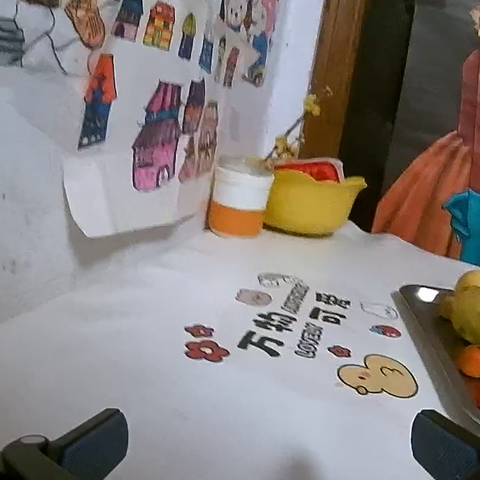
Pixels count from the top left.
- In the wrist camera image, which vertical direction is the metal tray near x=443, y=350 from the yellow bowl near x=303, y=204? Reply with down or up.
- Down
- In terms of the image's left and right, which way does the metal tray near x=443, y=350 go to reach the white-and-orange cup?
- Left
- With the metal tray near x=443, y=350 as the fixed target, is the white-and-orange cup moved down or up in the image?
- Down
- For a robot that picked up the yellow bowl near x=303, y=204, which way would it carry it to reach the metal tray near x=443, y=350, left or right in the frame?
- Right
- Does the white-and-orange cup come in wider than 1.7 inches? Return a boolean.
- True
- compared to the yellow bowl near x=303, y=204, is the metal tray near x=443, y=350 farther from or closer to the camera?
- Closer
